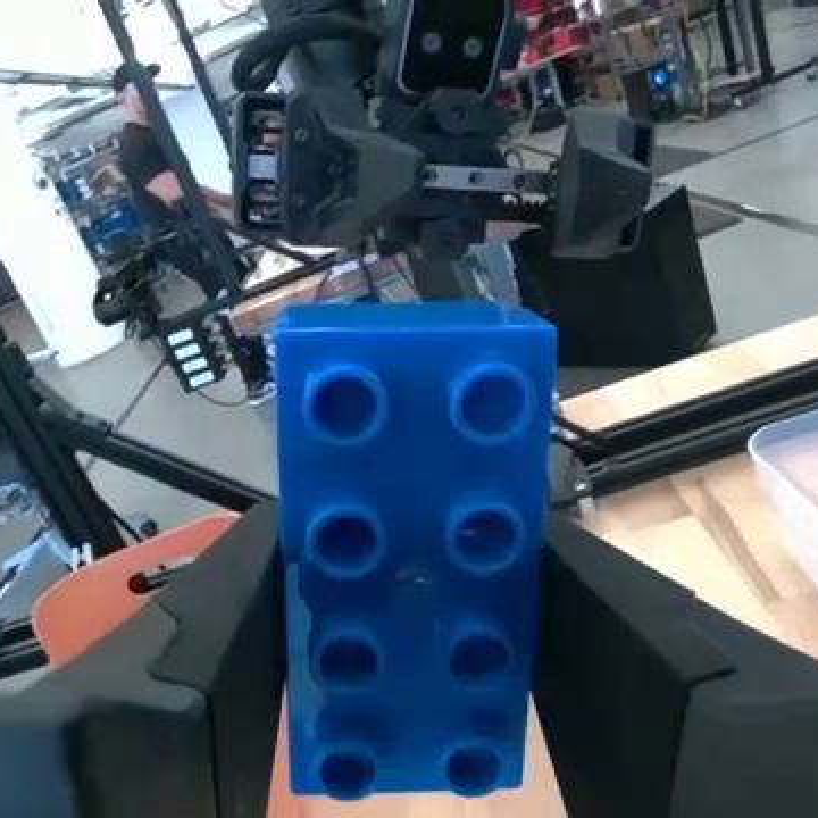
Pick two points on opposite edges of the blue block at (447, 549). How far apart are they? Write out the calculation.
Actual size ≈ 3.0 cm
Endpoints: (285, 552), (540, 548)
Apparent size = √((540 − 285)² + (552 − 548)²) = 255 px
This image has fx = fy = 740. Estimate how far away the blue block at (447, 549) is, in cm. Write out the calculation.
Depth = focal length × actual size ÷ apparent size = 740 × 3.0 ÷ 255 = 8.7 cm
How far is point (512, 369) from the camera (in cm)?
8.0
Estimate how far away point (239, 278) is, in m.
2.15
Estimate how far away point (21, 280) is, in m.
4.76
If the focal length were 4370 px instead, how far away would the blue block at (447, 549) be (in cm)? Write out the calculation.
Depth = focal length × actual size ÷ apparent size = 4370 × 3.0 ÷ 255 = 51.4 cm
